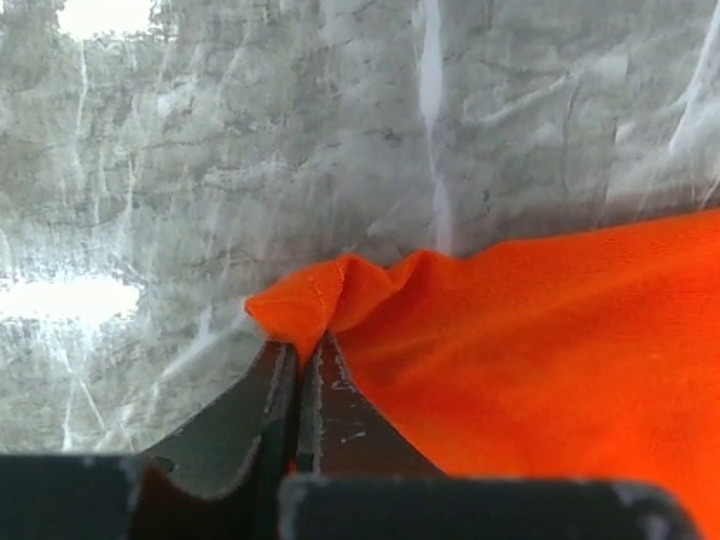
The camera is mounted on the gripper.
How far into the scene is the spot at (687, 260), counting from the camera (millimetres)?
About 155 mm from the camera.
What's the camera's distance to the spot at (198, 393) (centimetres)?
Its depth is about 15.4 cm.
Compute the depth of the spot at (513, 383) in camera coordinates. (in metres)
It's roughly 0.158 m from the lens.
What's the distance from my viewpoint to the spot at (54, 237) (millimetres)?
It's roughly 135 mm from the lens.
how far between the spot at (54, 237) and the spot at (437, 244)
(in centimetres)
Approximately 8.1 cm.
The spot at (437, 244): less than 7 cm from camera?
nope
